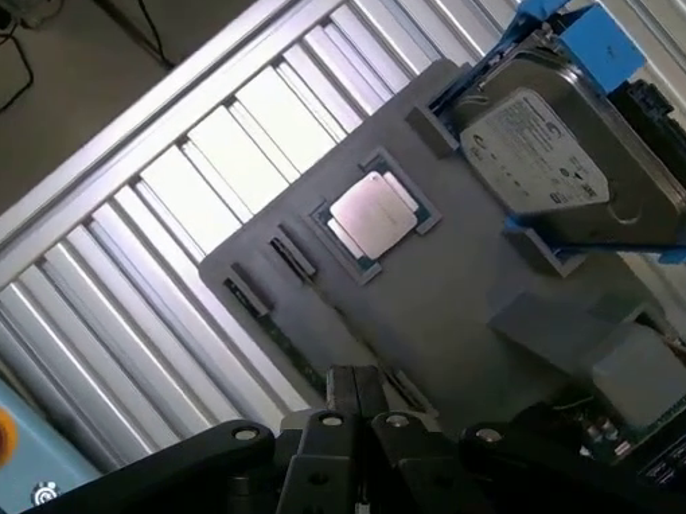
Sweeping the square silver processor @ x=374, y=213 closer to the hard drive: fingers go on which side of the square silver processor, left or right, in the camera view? left
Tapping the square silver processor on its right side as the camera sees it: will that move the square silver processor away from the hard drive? yes
